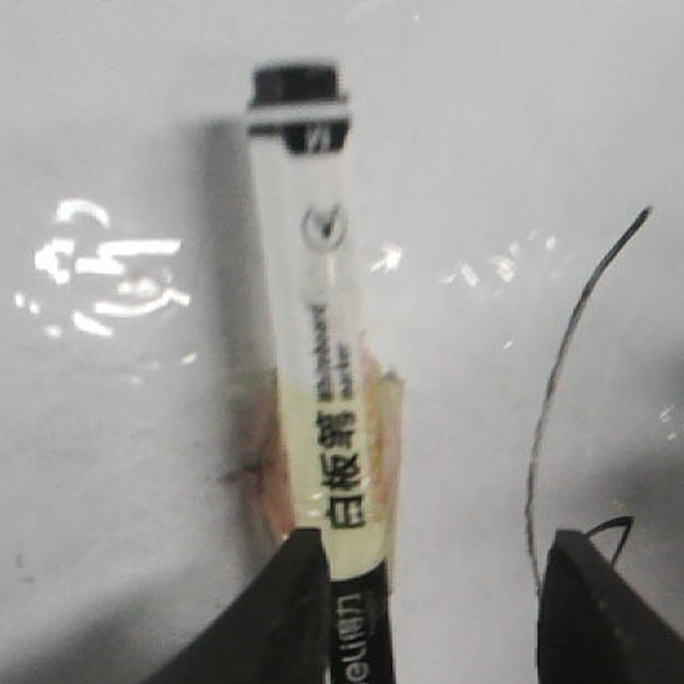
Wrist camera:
Along where the gripper points, the separation between its tips and the whiteboard marker near (298, 118) is 24 mm.
Centering the claw on the whiteboard marker near (298, 118) means moving it 20 mm left and 63 mm up.
